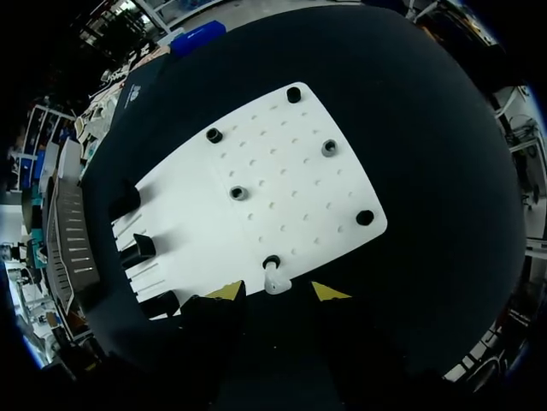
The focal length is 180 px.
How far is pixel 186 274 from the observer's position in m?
0.156

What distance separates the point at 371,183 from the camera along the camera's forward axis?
139 millimetres

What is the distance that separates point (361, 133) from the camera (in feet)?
0.459

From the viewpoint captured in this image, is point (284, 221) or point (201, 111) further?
point (201, 111)

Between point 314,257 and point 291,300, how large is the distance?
4.7cm

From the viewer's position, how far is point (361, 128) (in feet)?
0.459

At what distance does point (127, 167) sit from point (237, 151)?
0.585 ft

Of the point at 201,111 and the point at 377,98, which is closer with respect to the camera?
the point at 377,98

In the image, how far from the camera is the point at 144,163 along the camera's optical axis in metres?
0.175

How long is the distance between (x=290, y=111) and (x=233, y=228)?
11.3 centimetres

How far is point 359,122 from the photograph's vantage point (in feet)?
0.460

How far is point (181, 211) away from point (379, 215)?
17.8cm

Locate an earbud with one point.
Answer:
[273,279]

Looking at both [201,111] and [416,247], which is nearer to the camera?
[416,247]

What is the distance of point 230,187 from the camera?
0.487 ft

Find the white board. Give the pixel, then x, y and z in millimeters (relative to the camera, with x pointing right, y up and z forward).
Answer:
(282, 154), at (4, 50, 142)

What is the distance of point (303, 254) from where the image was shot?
0.460 ft

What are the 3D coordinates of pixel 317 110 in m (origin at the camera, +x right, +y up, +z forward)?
(0.036, 0.092, 0.138)

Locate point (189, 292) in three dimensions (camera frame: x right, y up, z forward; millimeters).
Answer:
(-90, -79, 156)
